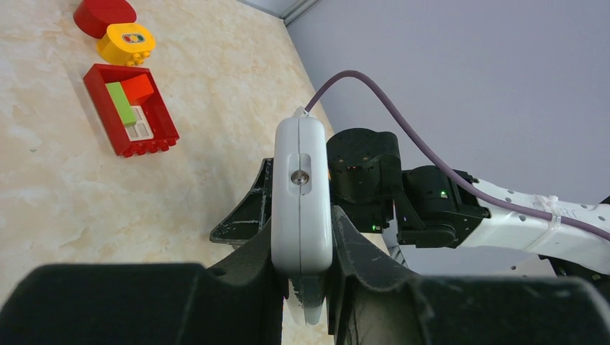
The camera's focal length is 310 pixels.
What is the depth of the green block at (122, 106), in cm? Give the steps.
Actual size ≈ 5.2 cm
Opposite edges: (112, 83), (132, 125)
Size in pixels = sqrt((132 - 112)^2 + (125 - 83)^2) = 47 px
Distance = focal length * actual size / size in pixels = 310 * 5.2 / 47 = 34.3 cm
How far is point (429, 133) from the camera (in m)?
0.778
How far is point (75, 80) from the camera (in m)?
0.339
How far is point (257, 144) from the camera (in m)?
0.552
